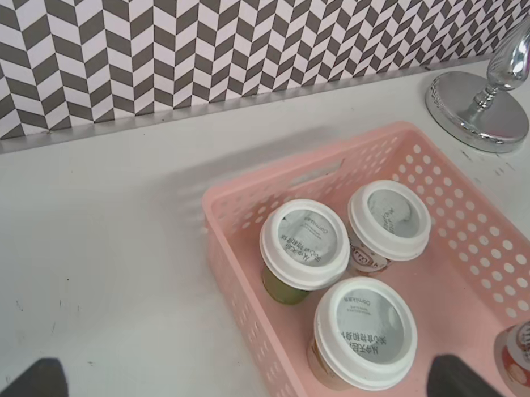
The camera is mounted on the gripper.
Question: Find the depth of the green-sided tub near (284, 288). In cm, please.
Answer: That's 33 cm.

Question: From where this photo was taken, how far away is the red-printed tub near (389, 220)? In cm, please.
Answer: About 34 cm from the camera.

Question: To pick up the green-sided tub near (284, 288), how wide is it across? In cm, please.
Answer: Around 7 cm, I'd say.

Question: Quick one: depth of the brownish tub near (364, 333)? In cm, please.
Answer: It's 27 cm away.

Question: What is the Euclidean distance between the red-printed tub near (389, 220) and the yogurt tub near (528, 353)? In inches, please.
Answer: The distance is about 5 in.

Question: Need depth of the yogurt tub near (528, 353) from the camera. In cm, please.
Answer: I'd say 26 cm.

